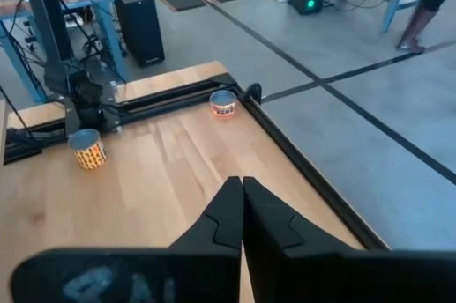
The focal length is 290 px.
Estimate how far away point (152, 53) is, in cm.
264.9
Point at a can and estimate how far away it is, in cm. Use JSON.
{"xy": [84, 142], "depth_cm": 58.6}
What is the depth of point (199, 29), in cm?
326.8
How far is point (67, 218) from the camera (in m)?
0.52
